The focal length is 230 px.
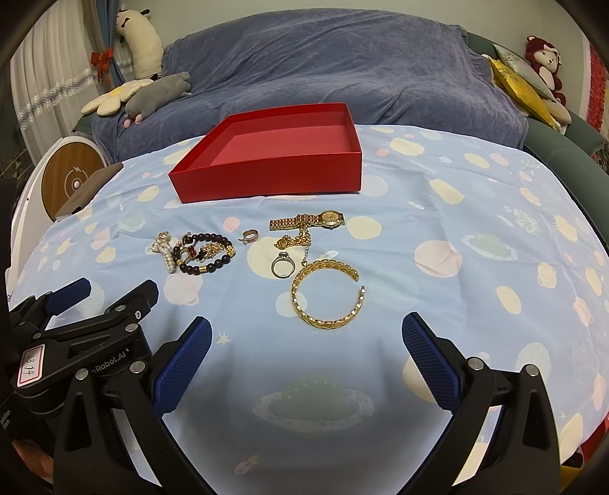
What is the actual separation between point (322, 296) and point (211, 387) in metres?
0.11

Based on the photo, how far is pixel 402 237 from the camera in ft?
0.70

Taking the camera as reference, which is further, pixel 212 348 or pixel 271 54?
pixel 271 54

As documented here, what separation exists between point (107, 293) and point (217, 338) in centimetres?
15.8

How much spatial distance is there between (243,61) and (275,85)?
0.42m

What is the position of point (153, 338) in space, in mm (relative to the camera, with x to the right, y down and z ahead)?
(-129, 78, 160)

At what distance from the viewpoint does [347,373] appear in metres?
0.14

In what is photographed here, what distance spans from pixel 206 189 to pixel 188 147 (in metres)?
0.26

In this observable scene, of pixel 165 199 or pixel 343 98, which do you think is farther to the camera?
pixel 343 98

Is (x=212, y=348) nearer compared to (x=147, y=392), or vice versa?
(x=147, y=392)

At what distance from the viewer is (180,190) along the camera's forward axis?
0.28 metres

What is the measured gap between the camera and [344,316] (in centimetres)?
16.6

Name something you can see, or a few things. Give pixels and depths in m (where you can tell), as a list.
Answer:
- red box (274, 164): 0.241 m
- desk (476, 229): 0.209 m
- gold cuff bracelet (326, 293)

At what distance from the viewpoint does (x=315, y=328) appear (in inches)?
6.39

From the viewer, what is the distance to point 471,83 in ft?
2.48

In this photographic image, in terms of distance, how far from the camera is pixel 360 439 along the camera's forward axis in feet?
0.34

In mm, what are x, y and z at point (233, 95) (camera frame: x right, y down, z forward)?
(-313, -674, 849)

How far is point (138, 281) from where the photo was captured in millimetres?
203
